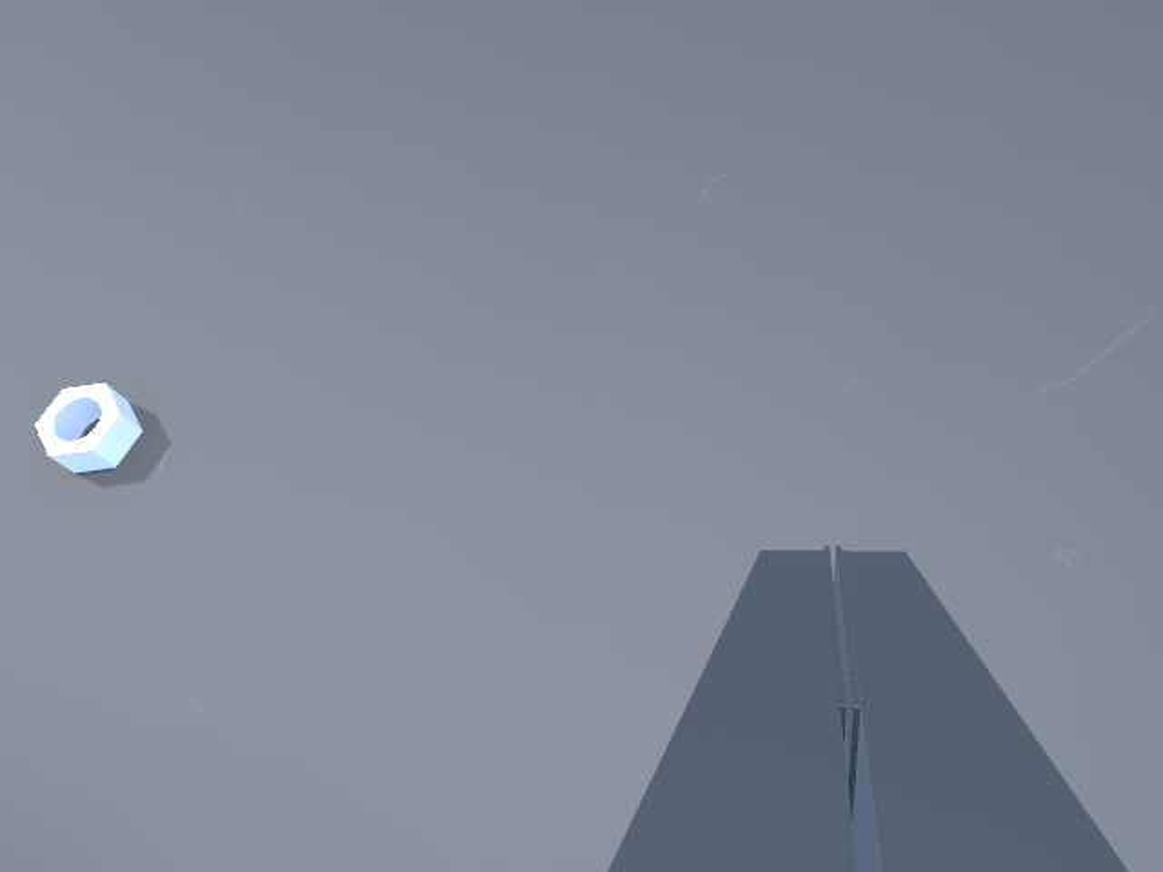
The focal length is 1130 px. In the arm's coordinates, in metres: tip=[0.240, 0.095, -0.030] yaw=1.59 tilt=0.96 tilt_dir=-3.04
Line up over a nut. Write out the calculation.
Nut: at (77, 416)
Where the gripper would land if lowered vertically: (845, 724)
Gap right in the image ≈ -0.162 m
Gap up in the image ≈ 0.066 m
Image right, in the arm's axes = (cos(yaw), sin(yaw)) = (cos(1.59), sin(1.59)) = (-0.019, 1.000)
Image up, in the arm's axes = (-sin(yaw), cos(yaw)) = (-1.000, -0.019)
Move = gap right × image right + gap up × image up = -0.162 × (-0.019, 1.000) + 0.066 × (-1.000, -0.019) = (-0.063, -0.163) m
Target = tip + move = (0.240, 0.095) + (-0.063, -0.163) = (0.177, -0.068) m
Length of the move = √((-0.063)² + (-0.163)²) = 0.175 m
Lined up before moving (within 0.02 m)? 0.175 ≥ 0.02, so no
